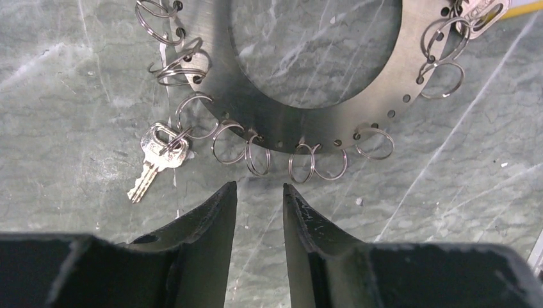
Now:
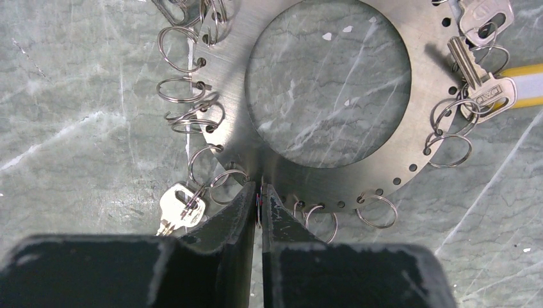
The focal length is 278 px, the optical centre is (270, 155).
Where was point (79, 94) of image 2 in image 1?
[32, 22]
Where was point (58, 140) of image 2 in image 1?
[19, 79]
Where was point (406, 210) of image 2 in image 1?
[394, 133]
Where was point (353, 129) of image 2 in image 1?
[339, 50]
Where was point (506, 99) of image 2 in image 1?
[500, 6]
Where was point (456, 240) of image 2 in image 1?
[440, 160]
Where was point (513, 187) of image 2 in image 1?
[496, 104]
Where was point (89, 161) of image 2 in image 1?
[60, 101]
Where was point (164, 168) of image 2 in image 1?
[143, 104]
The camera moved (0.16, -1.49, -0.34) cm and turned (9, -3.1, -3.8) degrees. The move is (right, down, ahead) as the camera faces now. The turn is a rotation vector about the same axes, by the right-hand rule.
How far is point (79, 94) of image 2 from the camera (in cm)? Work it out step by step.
Same point in image 1: (32, 22)
Lens distortion: small
Corrected for the turn = (32, 22) rotated by (-9, 3.1, 3.8) degrees = (77, 63)
Disparity in y = 63 - 94 = -31 px
Pixels from centre = 63 - 155 = -92 px
Depth = (focal length * move down - pixels from centre * move ahead) / disparity = (278 * (-1.49) - (-92) * (-0.34)) / (-31) = (-414.22 - 31.28) / (-31) = -445.5 / (-31) = 14.4 cm
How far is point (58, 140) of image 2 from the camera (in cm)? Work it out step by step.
Same point in image 1: (19, 79)
Lens distortion: small
Corrected for the turn = (19, 79) rotated by (-9, 3.1, 3.8) degrees = (56, 112)
Disparity in y = 112 - 140 = -28 px
Pixels from centre = 112 - 155 = -43 px
Depth = (focal length * move down - pixels from centre * move ahead) / disparity = (278 * (-1.49) - (-43) * (-0.34)) / (-28) = (-414.22 - 14.62) / (-28) = -428.84 / (-28) = 15.3 cm
